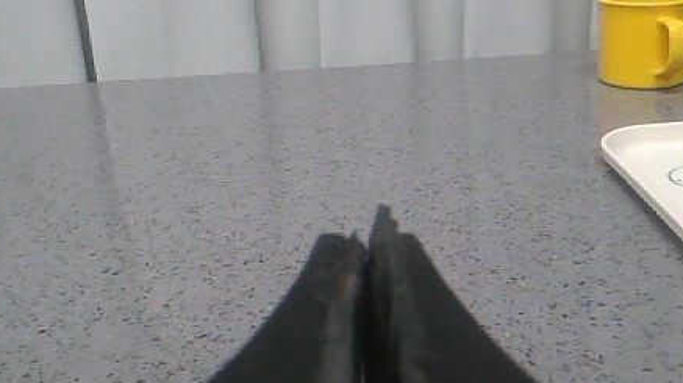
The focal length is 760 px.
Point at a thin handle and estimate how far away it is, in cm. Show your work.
Position in the image: (675, 25)
Edge pixels: (670, 75), (675, 17)
Apparent size = √((675 − 670)² + (75 − 17)²) = 58 px
Actual size ≈ 4.5 cm
Distance from the camera = focal length × actual size ÷ apparent size = 760 × 4.5 ÷ 58 = 59.0 cm
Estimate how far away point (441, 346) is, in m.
0.084
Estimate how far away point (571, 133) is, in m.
0.504
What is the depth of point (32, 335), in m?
0.315
